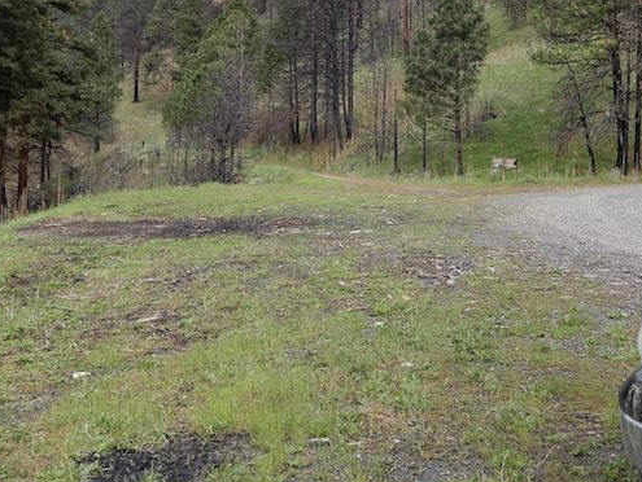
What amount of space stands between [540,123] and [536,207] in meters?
14.3

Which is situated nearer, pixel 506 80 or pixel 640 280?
pixel 640 280

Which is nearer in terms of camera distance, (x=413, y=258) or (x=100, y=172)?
(x=413, y=258)

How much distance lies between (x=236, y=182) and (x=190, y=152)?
8.04m

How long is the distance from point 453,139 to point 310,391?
81.1 ft

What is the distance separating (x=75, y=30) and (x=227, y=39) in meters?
10.1

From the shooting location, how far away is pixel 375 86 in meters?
33.7

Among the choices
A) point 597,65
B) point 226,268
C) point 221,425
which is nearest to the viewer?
point 221,425

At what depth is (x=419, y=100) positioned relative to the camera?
2713 cm

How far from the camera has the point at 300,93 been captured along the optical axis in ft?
134

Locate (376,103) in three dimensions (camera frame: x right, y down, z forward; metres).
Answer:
(2.83, -6.98, 33.71)

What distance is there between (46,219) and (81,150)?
38.4 m

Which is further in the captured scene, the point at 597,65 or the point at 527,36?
the point at 527,36

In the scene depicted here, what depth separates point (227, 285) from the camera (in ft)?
26.1

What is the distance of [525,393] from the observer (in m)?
4.40

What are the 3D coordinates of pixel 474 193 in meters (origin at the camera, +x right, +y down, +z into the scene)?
(4.25, -1.32, 18.50)

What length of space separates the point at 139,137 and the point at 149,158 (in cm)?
1661

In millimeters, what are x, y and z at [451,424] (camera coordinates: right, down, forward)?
(776, 1044, 4074)

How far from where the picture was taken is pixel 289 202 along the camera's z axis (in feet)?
53.0

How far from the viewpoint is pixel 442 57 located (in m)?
25.4

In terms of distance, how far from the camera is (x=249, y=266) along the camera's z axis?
8957 mm

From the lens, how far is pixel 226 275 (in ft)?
27.9

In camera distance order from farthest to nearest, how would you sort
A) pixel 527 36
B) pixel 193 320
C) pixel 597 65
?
pixel 527 36, pixel 597 65, pixel 193 320
